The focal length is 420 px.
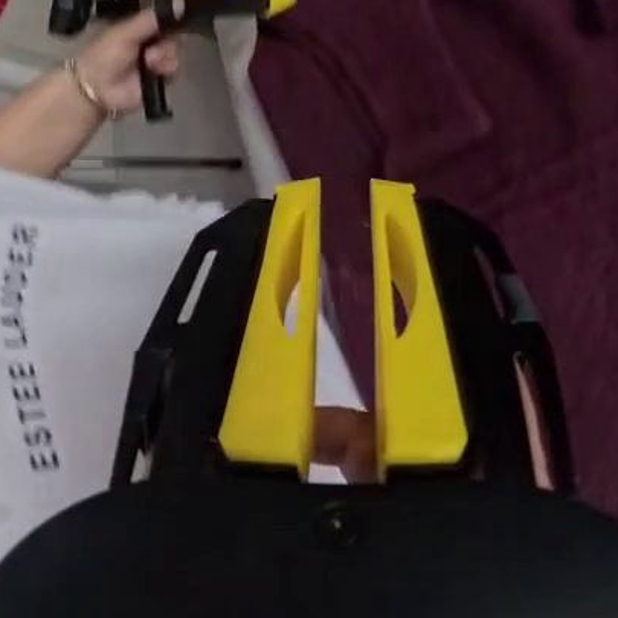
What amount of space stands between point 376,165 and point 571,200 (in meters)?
0.189

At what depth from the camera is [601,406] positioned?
1.036 feet

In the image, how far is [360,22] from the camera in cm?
38.2

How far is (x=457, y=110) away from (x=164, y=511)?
387 millimetres

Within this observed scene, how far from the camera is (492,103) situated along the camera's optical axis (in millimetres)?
328

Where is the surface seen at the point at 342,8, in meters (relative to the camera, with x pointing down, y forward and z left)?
(-0.331, 0.394, -0.037)

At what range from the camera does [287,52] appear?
448 mm

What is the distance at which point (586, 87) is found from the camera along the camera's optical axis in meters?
0.286

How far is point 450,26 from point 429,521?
425 millimetres

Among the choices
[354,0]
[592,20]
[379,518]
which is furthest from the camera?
[354,0]

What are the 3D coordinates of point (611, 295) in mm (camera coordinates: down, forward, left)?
(2, 304, -248)

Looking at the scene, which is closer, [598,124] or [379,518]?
[379,518]

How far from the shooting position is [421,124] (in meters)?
0.366

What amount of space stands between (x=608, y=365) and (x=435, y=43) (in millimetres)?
336

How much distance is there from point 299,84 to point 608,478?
1.694ft

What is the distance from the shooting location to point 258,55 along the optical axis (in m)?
0.479

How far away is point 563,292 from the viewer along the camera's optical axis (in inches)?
12.84

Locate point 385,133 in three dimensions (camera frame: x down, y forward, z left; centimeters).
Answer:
(-17.1, 39.0, -7.6)

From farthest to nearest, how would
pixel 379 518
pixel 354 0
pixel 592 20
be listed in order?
1. pixel 354 0
2. pixel 592 20
3. pixel 379 518

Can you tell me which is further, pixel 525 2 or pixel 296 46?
pixel 296 46

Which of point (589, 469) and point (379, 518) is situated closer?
point (379, 518)

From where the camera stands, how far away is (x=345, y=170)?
1.374ft

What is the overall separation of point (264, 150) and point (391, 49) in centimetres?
20.2
